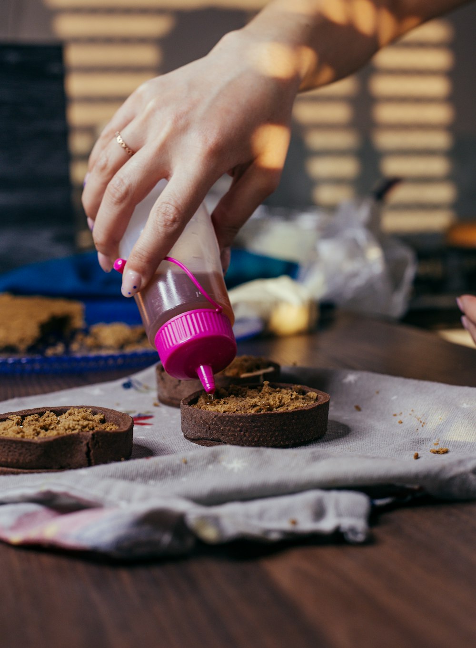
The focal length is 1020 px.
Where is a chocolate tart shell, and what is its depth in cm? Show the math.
Location: (256, 423)
Edges: (183, 427), (326, 420)
Size in pixels = √((326 - 183)² + (427 - 420)²) = 143 px
Physical size ≈ 8.0 cm
Distance from the camera = focal length · physical size / size in pixels = 1020 · 8.0 / 143 = 57.1 cm
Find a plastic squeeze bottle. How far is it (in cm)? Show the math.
Location: (186, 299)
Edges: (159, 182), (207, 392)
Size in pixels = √((207 - 159)² + (392 - 182)²) = 215 px
Physical size ≈ 12.9 cm
Distance from the camera = focal length · physical size / size in pixels = 1020 · 12.9 / 215 = 61.2 cm
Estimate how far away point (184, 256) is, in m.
0.62
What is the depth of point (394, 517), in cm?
49.8
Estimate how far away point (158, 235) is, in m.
0.60
